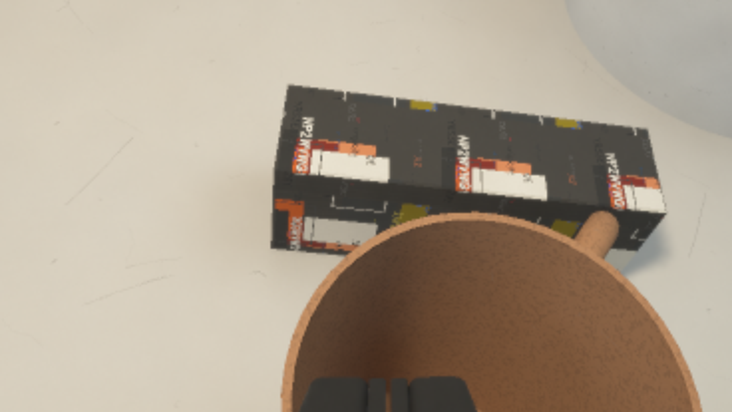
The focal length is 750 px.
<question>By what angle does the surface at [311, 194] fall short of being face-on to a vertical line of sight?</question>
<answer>90 deg</answer>
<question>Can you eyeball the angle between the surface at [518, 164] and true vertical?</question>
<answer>90 deg</answer>
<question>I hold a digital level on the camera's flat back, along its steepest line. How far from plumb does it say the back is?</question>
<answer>56 deg</answer>
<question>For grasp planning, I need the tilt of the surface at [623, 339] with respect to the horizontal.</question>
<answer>87 deg</answer>
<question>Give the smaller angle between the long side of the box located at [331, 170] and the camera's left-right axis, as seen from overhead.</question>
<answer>3 deg</answer>
